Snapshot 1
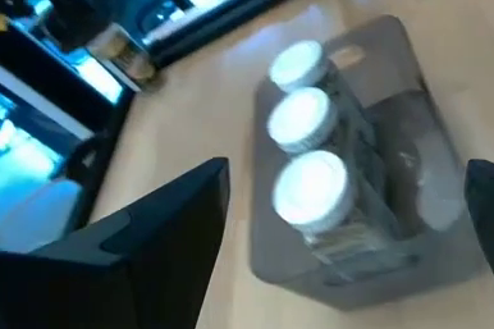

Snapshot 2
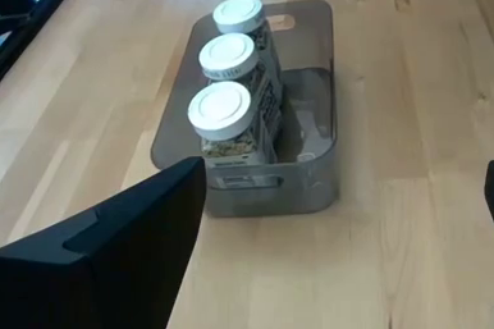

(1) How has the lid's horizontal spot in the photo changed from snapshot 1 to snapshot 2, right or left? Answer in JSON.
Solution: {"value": "left"}
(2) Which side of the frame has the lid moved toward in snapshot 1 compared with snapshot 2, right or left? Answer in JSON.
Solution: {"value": "right"}
